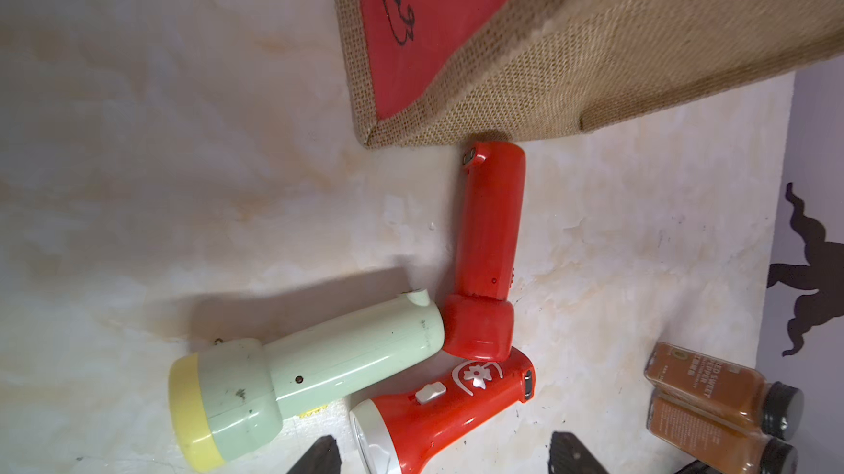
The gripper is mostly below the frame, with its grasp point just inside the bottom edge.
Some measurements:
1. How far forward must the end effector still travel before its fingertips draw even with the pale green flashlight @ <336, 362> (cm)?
5.3cm
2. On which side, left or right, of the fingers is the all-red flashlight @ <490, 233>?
right
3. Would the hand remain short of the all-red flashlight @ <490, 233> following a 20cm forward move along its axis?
no
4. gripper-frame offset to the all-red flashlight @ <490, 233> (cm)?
right 2.8cm, up 2.4cm, forward 11.6cm
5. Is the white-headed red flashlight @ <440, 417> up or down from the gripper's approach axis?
down
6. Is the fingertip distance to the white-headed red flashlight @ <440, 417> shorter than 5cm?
no
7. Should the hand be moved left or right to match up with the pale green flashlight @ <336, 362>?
left
